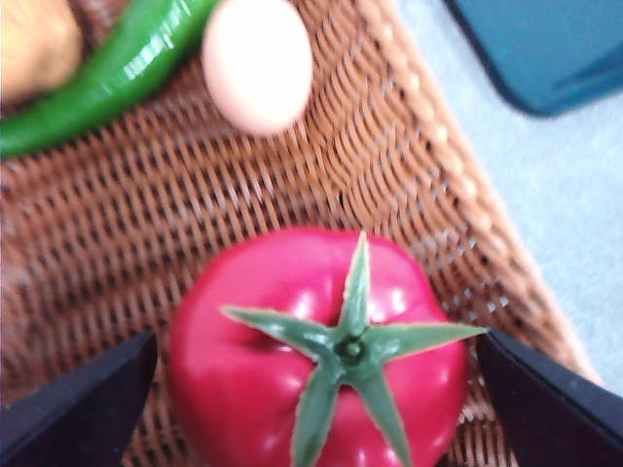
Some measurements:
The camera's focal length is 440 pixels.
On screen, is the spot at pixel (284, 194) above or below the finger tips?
Above.

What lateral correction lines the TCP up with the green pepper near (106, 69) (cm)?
Left 8.5 cm.

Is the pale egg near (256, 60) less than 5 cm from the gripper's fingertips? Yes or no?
No.

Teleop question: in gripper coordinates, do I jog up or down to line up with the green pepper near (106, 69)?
Up.

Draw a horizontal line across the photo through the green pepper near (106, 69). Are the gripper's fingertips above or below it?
Below.

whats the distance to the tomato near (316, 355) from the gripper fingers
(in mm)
19 mm.

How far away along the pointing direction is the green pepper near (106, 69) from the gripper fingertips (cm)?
8.2 cm.

